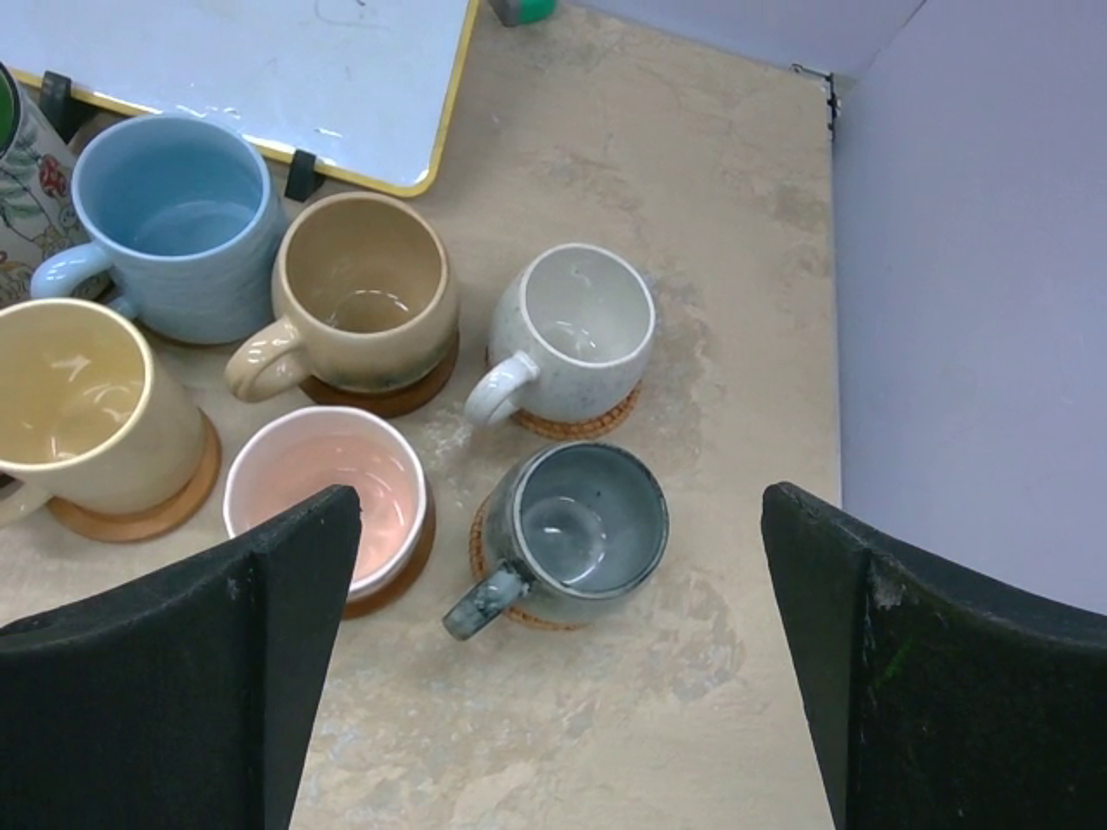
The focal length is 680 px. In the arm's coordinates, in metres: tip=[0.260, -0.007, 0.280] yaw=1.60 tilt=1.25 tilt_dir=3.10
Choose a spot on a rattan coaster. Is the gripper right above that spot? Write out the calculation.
Rattan coaster: at (179, 509)
Going straight down, the gripper lands at: (478, 590)
Offset right in the image: about -0.161 m
Offset up in the image: about 0.049 m
Image right, in the arm's axes = (cos(yaw), sin(yaw)) = (cos(1.60), sin(1.60)) = (-0.029, 1.000)
Image up, in the arm's axes = (-sin(yaw), cos(yaw)) = (-1.000, -0.029)
Move = offset right * image right + offset up * image up = -0.161 * (-0.029, 1.000) + 0.049 * (-1.000, -0.029) = (-0.044, -0.162) m
Target = tip + move = (0.260, -0.007) + (-0.044, -0.162) = (0.216, -0.169) m
Length of the move = sqrt((-0.044)^2 + (-0.162)^2) = 0.168 m
Lined up (within 0.02 m)? 0.168 >= 0.02, so no
